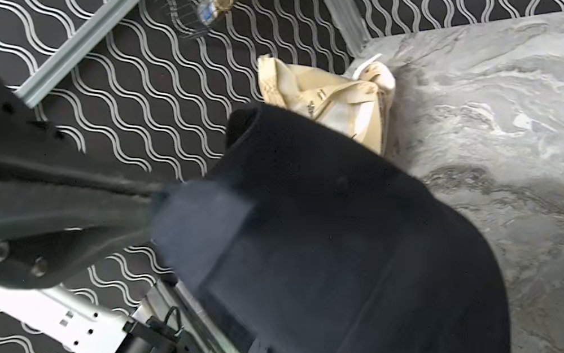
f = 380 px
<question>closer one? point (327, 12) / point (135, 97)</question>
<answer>point (135, 97)</answer>
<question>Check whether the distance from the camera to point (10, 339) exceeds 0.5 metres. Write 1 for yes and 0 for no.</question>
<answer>1</answer>
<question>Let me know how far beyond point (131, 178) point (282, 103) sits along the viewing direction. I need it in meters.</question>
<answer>0.554</answer>
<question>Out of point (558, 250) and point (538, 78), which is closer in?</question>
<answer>point (558, 250)</answer>
